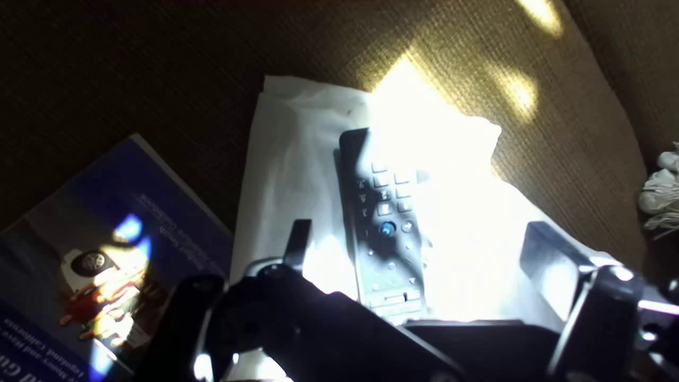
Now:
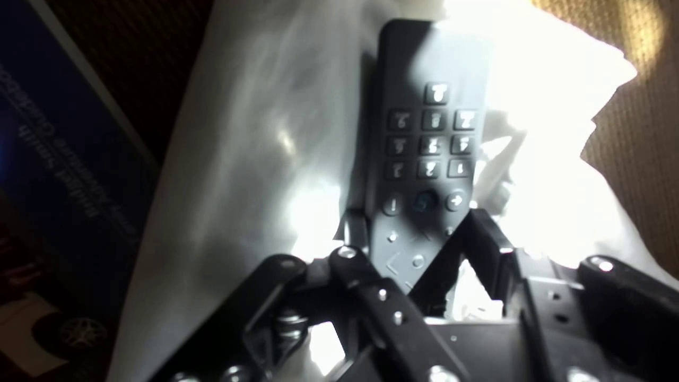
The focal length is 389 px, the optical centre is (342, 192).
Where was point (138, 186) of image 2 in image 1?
[223, 248]
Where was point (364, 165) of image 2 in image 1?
[348, 213]
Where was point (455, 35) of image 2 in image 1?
[382, 134]
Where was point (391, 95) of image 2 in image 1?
[352, 174]
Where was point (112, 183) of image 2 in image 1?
[209, 249]
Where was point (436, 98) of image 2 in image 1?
[380, 169]
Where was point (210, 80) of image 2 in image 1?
[254, 188]
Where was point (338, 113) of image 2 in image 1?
[324, 189]
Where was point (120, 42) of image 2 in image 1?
[203, 172]
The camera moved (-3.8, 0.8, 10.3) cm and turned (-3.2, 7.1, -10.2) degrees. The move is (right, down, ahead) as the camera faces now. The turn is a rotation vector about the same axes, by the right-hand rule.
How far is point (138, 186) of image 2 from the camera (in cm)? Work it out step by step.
Same point in image 1: (223, 248)
Lens distortion: small
Corrected for the turn = (223, 248) rotated by (3.2, -7.1, 10.2) degrees = (162, 201)
Shift in x = 162 - 138 = 24 px
Pixels from centre = 162 - 342 = -180 px
Depth = (focal length * move right - pixels from centre * move ahead) / shift = (389 * (-3.8) - (-180) * 10.3) / 24 = (-1478.2 - (-1854)) / 24 = 375.8 / 24 = 15.7 cm
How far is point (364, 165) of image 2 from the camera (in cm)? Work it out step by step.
Same point in image 1: (348, 213)
Lens distortion: small
Corrected for the turn = (348, 213) rotated by (3.2, -7.1, 10.2) degrees = (298, 188)
Shift in x = 298 - 364 = -66 px
Pixels from centre = 298 - 342 = -44 px
Depth = (focal length * move right - pixels from centre * move ahead) / shift = (389 * (-3.8) - (-44) * 10.3) / (-66) = (-1478.2 - (-453.2)) / (-66) = -1025 / (-66) = 15.5 cm
